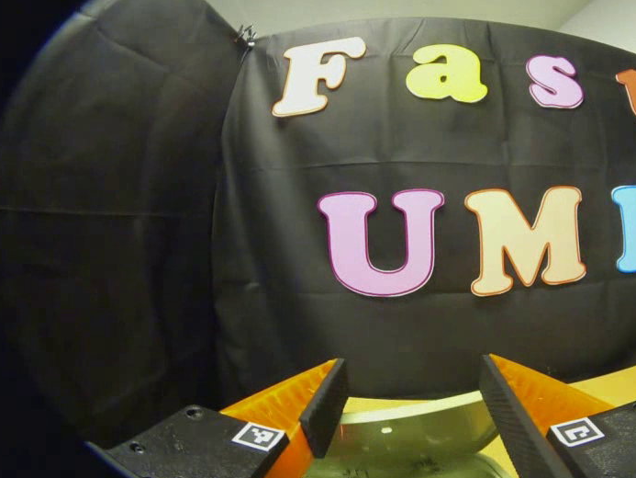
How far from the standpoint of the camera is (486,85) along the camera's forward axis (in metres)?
0.543

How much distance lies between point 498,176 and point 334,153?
0.393m

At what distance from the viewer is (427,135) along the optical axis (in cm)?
59.2

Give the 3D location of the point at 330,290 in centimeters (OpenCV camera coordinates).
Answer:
(2.7, 13.7, 68.6)

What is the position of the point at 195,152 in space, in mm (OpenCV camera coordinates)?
(-314, -224, 631)

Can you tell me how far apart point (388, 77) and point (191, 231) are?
633 mm

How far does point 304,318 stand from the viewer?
28.25 inches

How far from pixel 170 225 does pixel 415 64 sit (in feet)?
2.376

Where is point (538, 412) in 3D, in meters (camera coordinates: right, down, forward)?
(0.071, 0.074, 0.063)

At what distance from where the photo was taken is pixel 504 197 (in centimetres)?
55.1

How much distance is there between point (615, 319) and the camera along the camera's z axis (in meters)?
0.441

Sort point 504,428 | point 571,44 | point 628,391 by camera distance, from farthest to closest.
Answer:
1. point 571,44
2. point 628,391
3. point 504,428

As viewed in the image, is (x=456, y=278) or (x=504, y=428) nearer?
(x=504, y=428)

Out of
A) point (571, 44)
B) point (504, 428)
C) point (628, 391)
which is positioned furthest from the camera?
point (571, 44)

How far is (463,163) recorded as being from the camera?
1.884 ft

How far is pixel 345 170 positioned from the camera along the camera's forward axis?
64.9 centimetres

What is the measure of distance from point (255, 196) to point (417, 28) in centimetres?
69.0

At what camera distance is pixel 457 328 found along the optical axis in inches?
23.75

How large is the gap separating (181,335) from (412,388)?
597 mm

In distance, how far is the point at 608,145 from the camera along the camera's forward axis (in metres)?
0.437

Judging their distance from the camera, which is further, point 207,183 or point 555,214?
point 207,183

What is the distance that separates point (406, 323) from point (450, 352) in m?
0.147

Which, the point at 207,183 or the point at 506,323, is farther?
the point at 207,183
